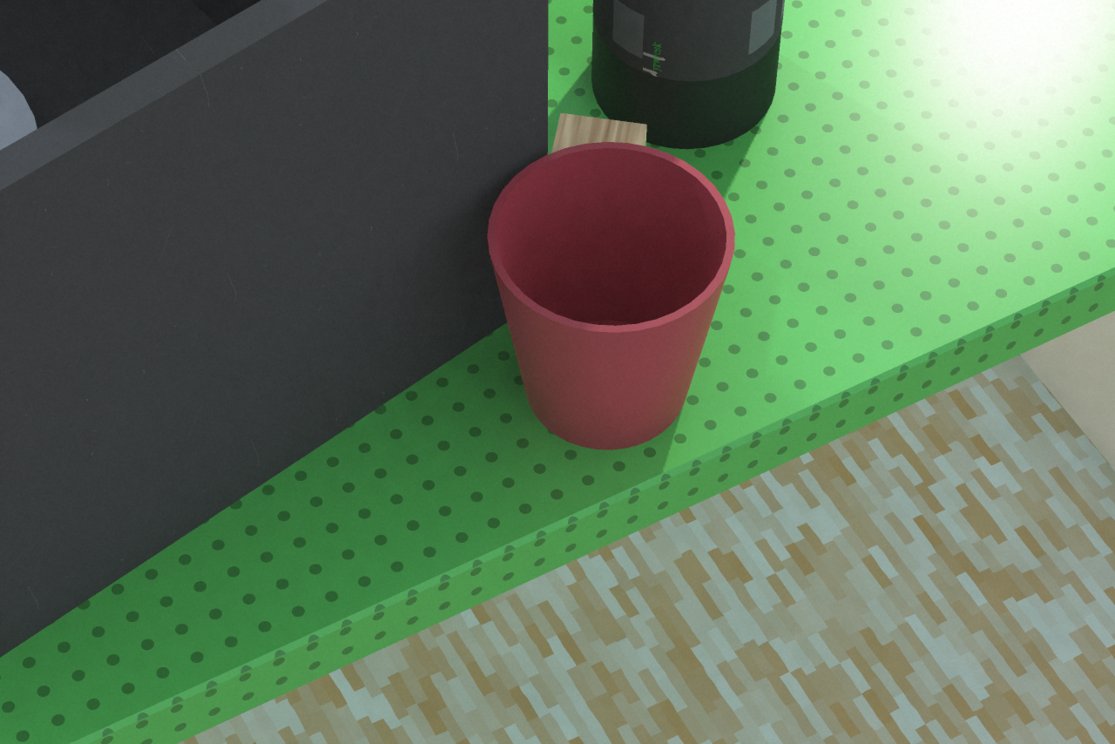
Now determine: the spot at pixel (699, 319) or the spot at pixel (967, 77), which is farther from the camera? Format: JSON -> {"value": "spot at pixel (967, 77)"}
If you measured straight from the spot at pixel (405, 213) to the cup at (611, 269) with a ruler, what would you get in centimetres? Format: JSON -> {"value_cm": 10.6}
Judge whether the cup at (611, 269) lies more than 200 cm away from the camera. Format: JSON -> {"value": false}
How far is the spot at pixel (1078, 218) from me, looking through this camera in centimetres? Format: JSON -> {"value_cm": 109.0}
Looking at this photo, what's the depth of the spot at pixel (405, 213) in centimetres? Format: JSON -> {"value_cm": 95.9}
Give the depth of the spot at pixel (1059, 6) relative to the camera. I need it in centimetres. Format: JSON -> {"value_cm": 116.0}
